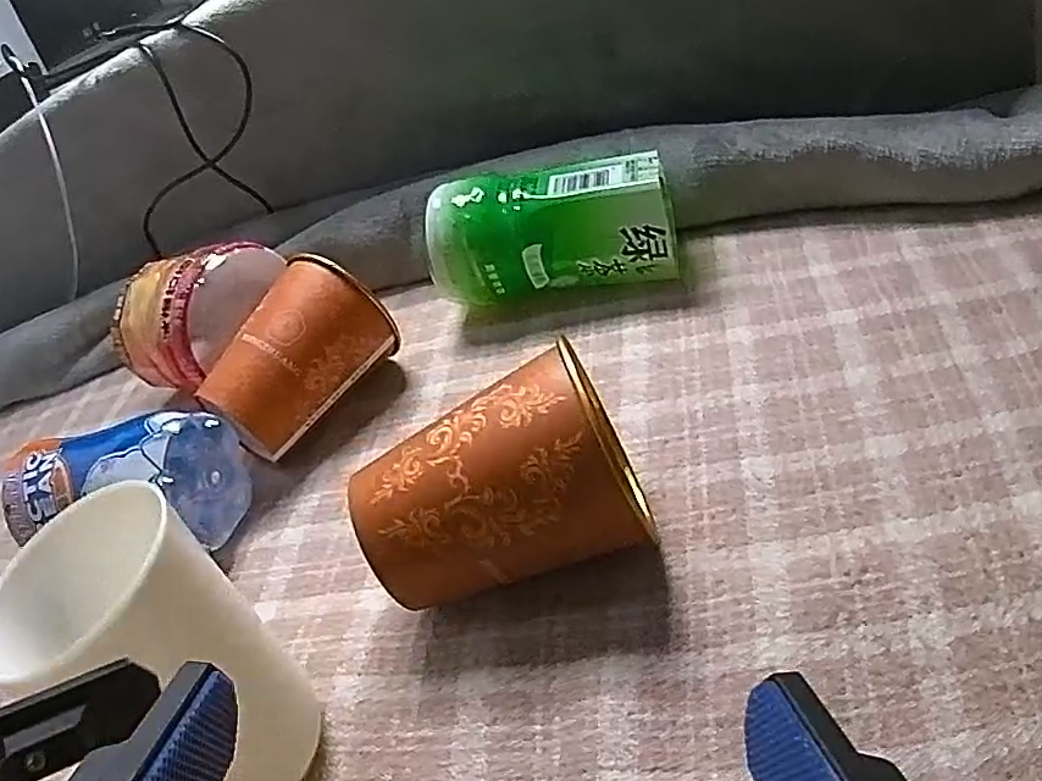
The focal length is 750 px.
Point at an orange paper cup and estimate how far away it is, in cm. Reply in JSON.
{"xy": [320, 331], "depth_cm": 32.4}
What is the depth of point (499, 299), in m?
0.357
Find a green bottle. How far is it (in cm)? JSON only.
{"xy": [503, 237], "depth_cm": 33.1}
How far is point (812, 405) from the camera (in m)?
0.263
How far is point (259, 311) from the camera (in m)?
0.332
